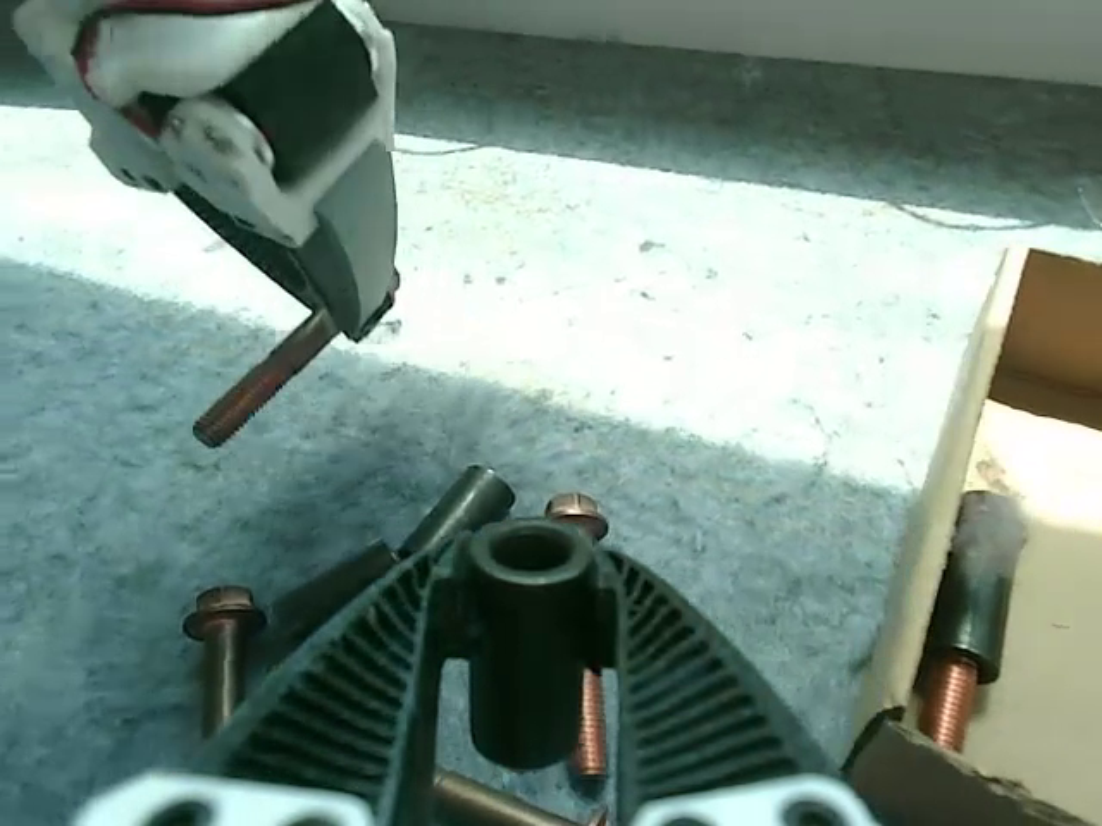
**Longest side of the black sleeve at pixel (526, 628) — how long?
A: 1.6 in B: 3.1 in**
A

**How wide is the black sleeve at pixel (526, 628) from the gripper's point of view, in inches?**
0.8 in

**Quick one: depth of the raised bolt at pixel (278, 384)?
A: 8.3 in B: 15.4 in C: 4.5 in D: 2.4 in**
A

**Need depth of the black sleeve at pixel (526, 628) from the camera.
A: 4.4 in B: 6.6 in C: 3.0 in**
A

